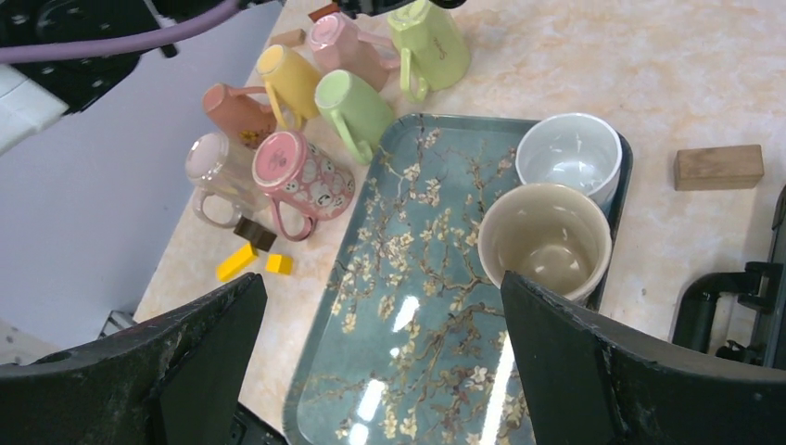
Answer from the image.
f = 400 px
Which vertical direction in the frame gets the wooden block at <721, 167> over to the flowered tray at <405, 379>?
down
I need the flowered tray at <405, 379> at the wooden block at <721, 167>. Do I move it left or right in the picture?
right
